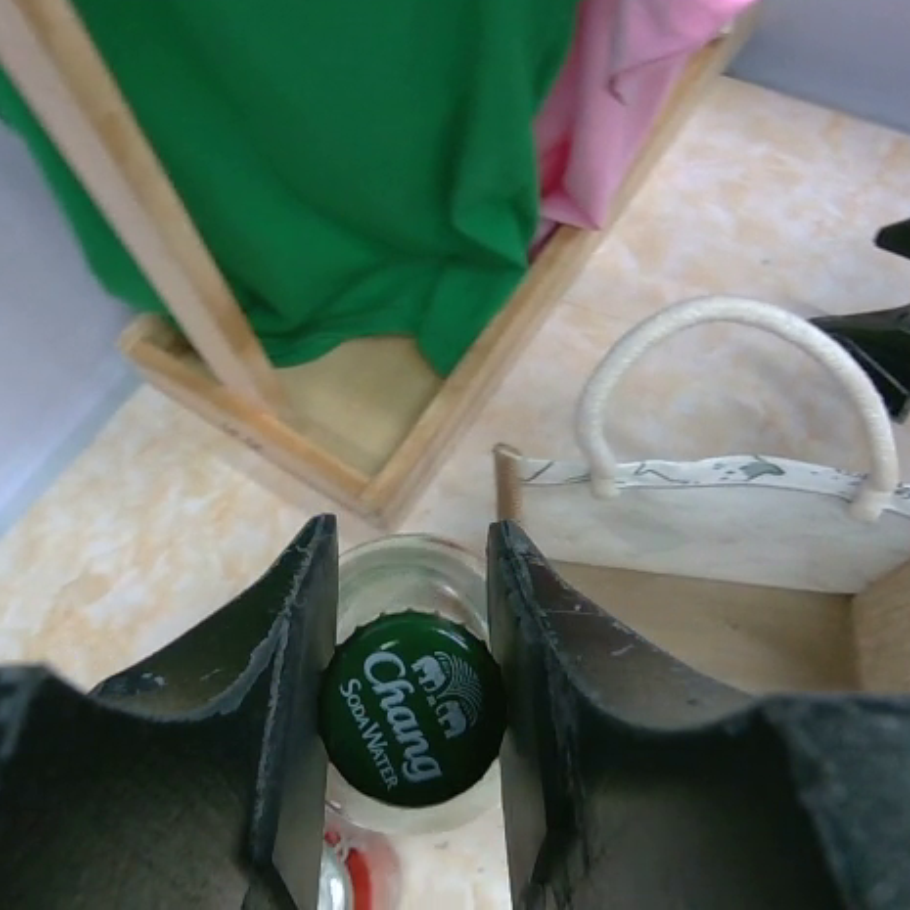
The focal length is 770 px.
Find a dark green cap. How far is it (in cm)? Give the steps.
Location: (413, 713)
Edge pixels: (398, 612), (425, 804)
Span in the image = sqrt((425 - 398)^2 + (804 - 612)^2) = 194 px
True span ≈ 2.7 cm
Depth = focal length * true span / span in the image = 770 * 2.7 / 194 = 10.7 cm
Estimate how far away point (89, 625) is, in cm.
50.3
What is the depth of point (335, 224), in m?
0.481
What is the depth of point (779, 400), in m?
0.515
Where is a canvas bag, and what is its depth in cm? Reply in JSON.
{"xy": [787, 576], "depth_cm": 42.7}
